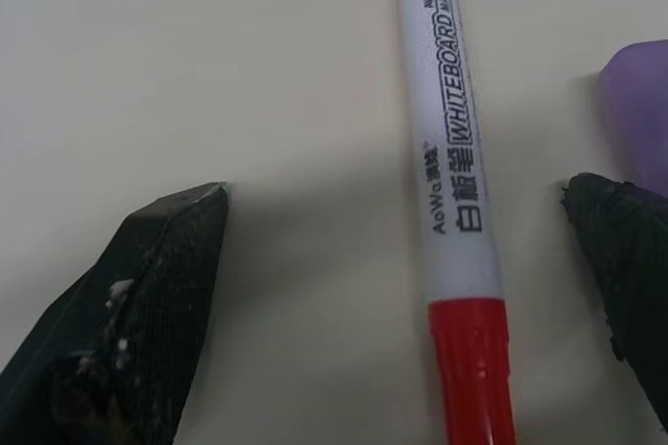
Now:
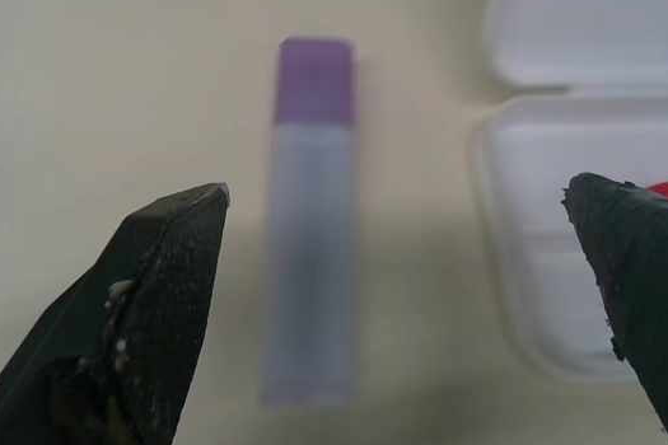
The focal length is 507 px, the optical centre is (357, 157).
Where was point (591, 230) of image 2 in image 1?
on the gripper
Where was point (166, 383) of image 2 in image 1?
on the gripper
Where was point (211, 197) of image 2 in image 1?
on the gripper
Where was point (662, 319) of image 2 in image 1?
on the gripper
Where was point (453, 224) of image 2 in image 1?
out of view
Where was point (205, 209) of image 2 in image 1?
on the gripper
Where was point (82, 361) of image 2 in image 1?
on the gripper
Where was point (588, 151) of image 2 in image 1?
out of view
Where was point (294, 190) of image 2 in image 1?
out of view
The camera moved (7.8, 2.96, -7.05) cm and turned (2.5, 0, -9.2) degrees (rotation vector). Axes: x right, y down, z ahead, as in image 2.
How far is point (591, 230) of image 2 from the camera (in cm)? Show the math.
Same point in image 1: it moves with the camera, so can't triangulate
Depth by eye ≈ 9.3 cm
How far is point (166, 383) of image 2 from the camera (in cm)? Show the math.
Same point in image 1: it moves with the camera, so can't triangulate
Depth by eye ≈ 7.0 cm
